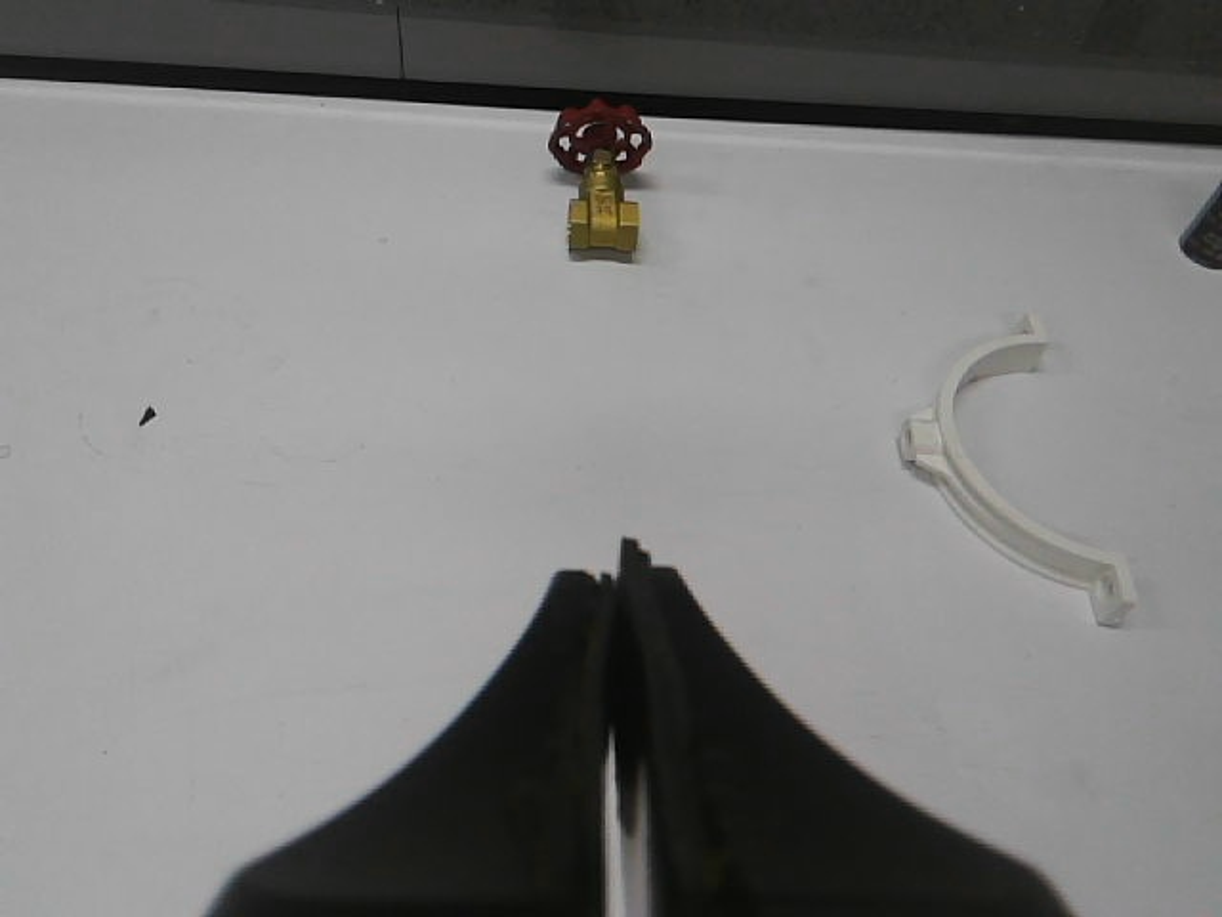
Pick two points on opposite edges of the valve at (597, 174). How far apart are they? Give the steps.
Actual size ≈ 7.5 cm
Edges: (595, 246), (601, 99)
Apparent size = √((601 - 595)² + (246 - 99)²) = 147 px
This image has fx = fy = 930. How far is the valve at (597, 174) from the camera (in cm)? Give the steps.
Distance = focal length × actual size / apparent size = 930 × 7.5 / 147 = 47.4 cm
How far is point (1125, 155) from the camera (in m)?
0.57
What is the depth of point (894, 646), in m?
0.35
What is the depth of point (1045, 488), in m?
0.40
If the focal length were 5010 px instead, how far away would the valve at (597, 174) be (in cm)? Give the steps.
Distance = focal length × actual size / apparent size = 5010 × 7.5 / 147 = 255.6 cm
